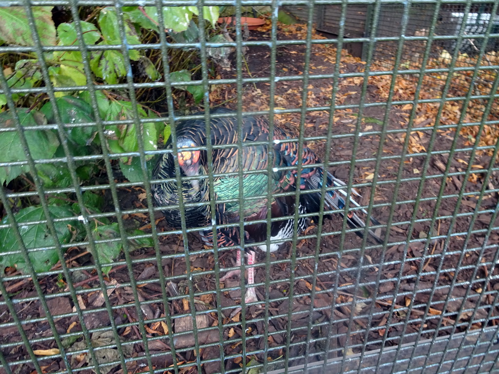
How far back from the lens is the ocellated turkey? Report lengths in meters. Just the number.

1.106

How far apart, point to point, are the ocellated turkey located at (249, 184) and point (12, 33)? Report lengths in meters. Just the number.

0.622

Which sits closer to the camera, the small twig located at (97, 276) or point (388, 172), in this frame?

small twig located at (97, 276)

Ranking point (12, 33) and point (353, 238) by distance from the camera, which comes out farther?

point (353, 238)

Find out if point (11, 146) is farther than 1m from the camera

no

